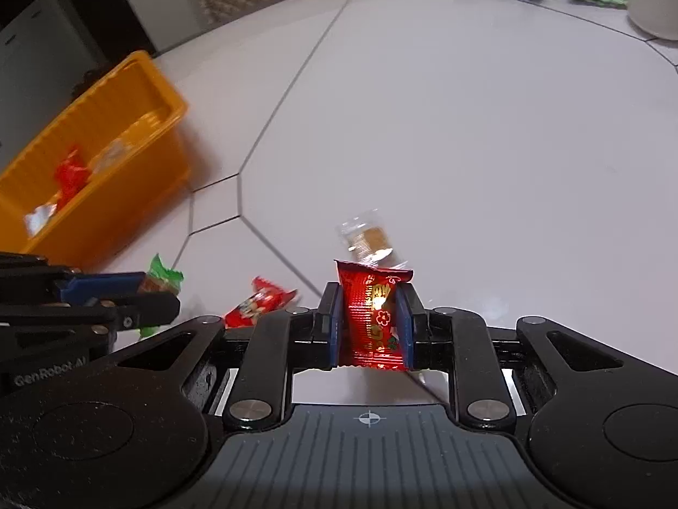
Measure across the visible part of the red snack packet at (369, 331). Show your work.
Physical size ≈ 3.6 cm
Edges: (367, 366), (374, 267)
Apparent size = √((374 - 367)² + (366 - 267)²) = 99 px
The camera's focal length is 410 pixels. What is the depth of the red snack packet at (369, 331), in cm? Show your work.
Distance = focal length × physical size / apparent size = 410 × 3.6 / 99 = 14.9 cm
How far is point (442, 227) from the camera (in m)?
0.245
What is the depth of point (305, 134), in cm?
33.0
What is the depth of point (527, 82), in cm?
30.8
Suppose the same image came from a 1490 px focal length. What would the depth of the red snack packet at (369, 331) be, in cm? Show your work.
Distance = focal length × physical size / apparent size = 1490 × 3.6 / 99 = 54.2 cm
